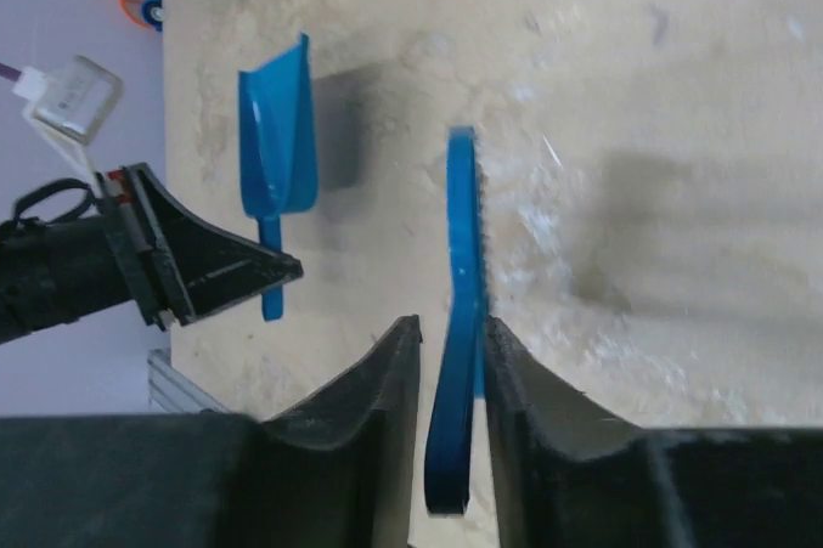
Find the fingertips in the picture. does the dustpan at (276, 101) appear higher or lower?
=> Higher
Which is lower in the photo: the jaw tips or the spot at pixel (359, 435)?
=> The spot at pixel (359, 435)
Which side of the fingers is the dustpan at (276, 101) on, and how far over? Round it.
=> Left 11 cm
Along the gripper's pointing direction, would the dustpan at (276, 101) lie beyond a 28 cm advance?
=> No
